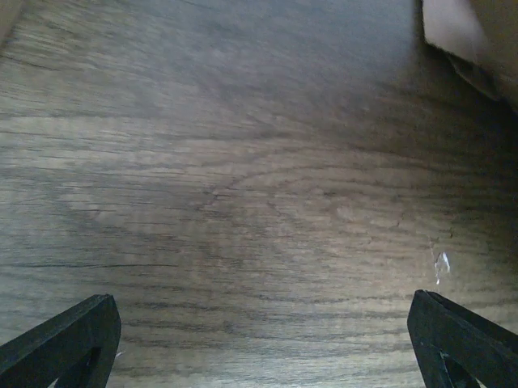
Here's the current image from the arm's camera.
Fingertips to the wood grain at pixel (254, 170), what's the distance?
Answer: I'd put it at 11.4 cm.
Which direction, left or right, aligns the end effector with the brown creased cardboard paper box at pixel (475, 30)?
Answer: Right.
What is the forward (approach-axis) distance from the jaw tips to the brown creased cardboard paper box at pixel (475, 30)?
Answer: About 28.0 cm along the axis.
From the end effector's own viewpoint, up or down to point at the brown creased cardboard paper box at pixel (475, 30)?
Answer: Up, in the camera frame.
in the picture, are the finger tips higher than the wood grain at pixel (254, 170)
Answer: No.
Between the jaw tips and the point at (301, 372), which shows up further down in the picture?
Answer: In the picture, the point at (301, 372) appears further down.
